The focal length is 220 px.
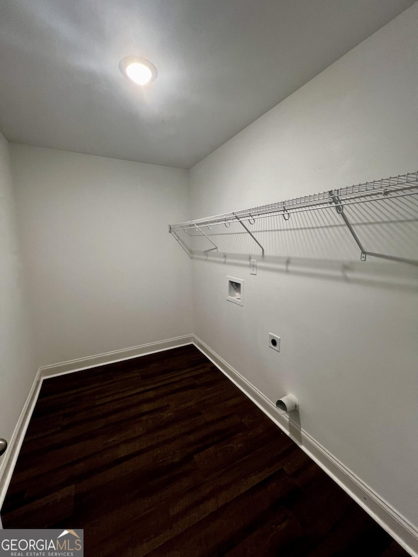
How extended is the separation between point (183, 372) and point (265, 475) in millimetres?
1281

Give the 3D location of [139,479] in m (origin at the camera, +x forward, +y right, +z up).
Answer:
(1.35, -0.43, -1.26)

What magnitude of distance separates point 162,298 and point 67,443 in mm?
1673

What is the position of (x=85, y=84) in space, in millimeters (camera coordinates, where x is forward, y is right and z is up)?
(1273, -726, 1144)

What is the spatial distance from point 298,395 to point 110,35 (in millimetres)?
2285

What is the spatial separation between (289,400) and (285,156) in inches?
67.1

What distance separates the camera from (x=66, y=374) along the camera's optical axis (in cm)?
244

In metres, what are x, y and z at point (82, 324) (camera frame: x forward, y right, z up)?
(2.49, -1.46, -0.53)

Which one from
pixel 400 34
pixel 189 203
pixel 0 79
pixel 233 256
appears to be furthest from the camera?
pixel 189 203

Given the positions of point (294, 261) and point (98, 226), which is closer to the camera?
point (294, 261)

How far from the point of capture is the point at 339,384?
4.18 ft

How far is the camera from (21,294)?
196cm

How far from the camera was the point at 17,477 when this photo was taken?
136cm

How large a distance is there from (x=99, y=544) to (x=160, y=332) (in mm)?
1988

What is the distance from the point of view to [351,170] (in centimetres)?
112

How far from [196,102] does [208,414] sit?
94.1 inches

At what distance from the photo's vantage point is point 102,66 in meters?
1.14

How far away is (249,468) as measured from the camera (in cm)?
140

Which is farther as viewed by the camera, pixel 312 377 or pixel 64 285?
pixel 64 285

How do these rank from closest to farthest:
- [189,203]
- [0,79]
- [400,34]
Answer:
[400,34]
[0,79]
[189,203]

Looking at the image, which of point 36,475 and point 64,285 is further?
point 64,285

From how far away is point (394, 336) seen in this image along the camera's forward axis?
102cm

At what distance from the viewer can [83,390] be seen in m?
2.19
